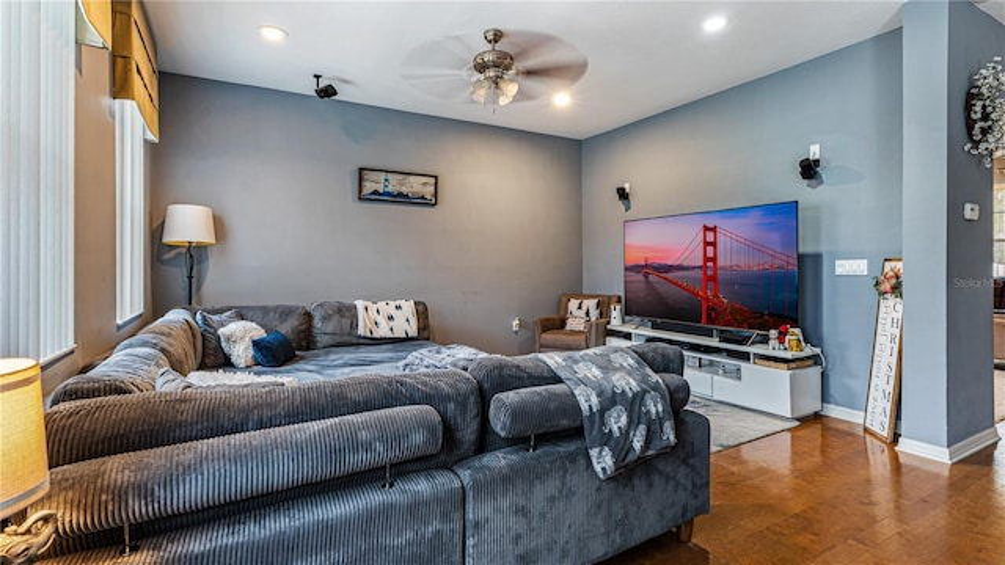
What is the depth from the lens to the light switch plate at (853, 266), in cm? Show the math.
Edges: (834, 267), (868, 267)
Actual size parallel to the image plane ≈ 23.8 cm
Apparent size = 868 − 834 = 34 px
Focal length ≈ 500 px
Depth = focal length × actual size / apparent size = 500 × 23.8 / 34 = 350.0 cm
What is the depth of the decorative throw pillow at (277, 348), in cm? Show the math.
Edges: (252, 349), (295, 349)
Actual size parallel to the image plane ≈ 28.5 cm
Apparent size = 295 − 252 = 43 px
Depth = focal length × actual size / apparent size = 500 × 28.5 / 43 = 331.4 cm
